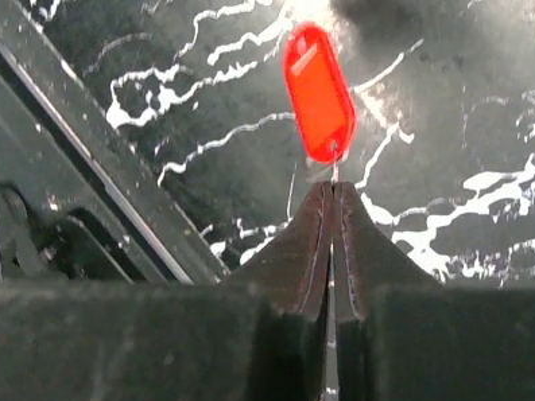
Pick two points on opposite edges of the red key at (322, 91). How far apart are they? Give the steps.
Real span ≈ 1.8 cm
Edge pixels: (291, 101), (345, 84)
Span in pixels = √((345 − 291)² + (101 − 84)²) = 57 px
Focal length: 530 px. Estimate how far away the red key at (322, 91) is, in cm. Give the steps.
Depth = focal length × real span / span in pixels = 530 × 1.8 / 57 = 16.7 cm
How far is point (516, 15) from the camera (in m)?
0.209
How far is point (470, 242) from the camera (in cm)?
25.3
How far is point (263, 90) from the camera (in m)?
0.237
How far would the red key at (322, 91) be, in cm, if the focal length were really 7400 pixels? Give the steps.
Depth = focal length × real span / span in pixels = 7400 × 1.8 / 57 = 233.7 cm
